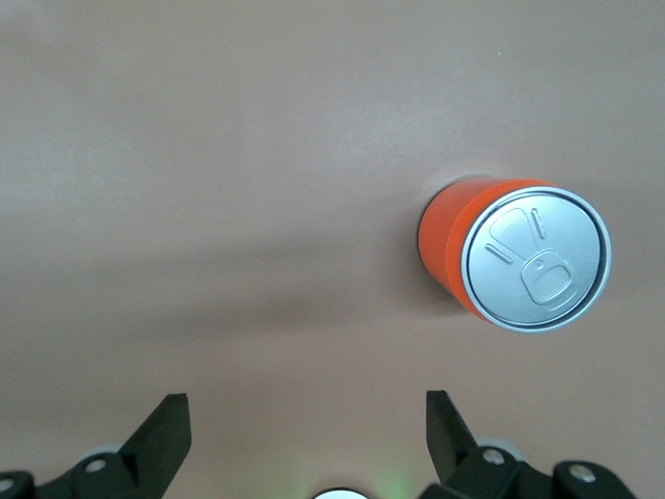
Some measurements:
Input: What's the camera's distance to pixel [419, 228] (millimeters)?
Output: about 636 millimeters
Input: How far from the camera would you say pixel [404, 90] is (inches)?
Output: about 23.6 inches
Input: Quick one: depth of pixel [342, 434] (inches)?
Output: about 27.7 inches
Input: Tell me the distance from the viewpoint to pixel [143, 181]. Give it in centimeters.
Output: about 63.0 centimeters
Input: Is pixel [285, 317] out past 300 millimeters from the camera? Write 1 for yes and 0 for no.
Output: 1
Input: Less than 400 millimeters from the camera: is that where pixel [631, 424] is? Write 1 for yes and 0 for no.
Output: 0
